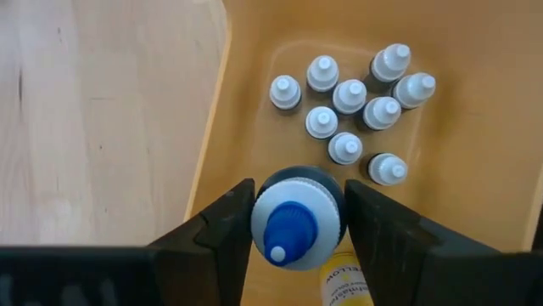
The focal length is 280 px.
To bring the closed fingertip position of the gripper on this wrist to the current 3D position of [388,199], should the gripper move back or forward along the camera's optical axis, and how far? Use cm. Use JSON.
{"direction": "back", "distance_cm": 2.3}

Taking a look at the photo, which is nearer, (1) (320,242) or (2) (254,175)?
(1) (320,242)

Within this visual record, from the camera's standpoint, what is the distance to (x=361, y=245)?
9.0cm

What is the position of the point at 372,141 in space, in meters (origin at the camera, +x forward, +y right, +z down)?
(0.178, 0.067, -0.007)

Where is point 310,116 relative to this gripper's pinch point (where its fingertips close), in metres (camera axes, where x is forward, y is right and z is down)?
(0.041, 0.012, -0.038)

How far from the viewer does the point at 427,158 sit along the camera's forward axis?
0.17 m

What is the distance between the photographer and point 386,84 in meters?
0.15

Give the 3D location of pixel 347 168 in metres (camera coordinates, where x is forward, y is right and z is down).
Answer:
(0.181, 0.051, 0.011)

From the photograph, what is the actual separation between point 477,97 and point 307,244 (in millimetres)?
122

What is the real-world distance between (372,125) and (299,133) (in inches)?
1.97

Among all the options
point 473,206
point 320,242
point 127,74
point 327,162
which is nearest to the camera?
point 320,242

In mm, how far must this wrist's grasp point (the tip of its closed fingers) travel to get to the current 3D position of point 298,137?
82

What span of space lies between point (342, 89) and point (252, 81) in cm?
6.1

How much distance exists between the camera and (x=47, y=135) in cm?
21.0

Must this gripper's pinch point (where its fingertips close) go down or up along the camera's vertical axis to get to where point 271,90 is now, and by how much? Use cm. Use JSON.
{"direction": "up", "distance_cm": 5.3}

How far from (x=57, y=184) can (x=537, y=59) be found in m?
0.29

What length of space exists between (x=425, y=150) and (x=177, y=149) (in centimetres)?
16.5

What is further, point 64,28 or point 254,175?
point 64,28

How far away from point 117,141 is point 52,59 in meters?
0.09

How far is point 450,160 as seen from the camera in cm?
14.6

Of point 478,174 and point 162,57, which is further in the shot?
point 162,57

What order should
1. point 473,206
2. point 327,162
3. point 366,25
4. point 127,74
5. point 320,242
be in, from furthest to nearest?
point 127,74 > point 327,162 > point 366,25 > point 473,206 > point 320,242

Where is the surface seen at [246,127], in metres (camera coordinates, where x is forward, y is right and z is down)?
(0.182, -0.016, -0.016)

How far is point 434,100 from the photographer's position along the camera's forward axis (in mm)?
165

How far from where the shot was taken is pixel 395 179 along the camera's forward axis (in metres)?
0.14

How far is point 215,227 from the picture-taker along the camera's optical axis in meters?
0.07

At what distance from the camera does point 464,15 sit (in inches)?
5.05
